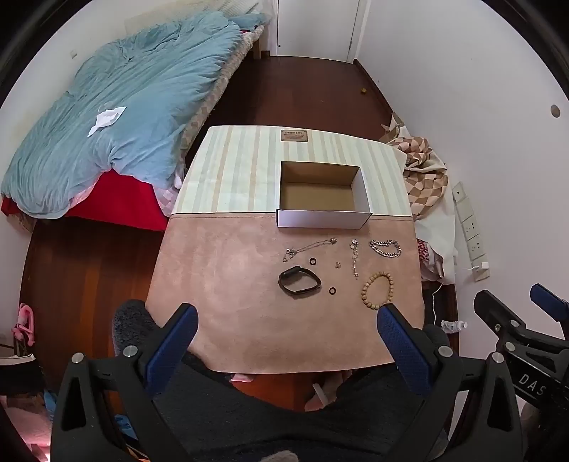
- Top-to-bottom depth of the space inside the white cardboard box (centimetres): 6.7 cm
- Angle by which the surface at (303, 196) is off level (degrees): 2 degrees
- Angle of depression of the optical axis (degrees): 64 degrees
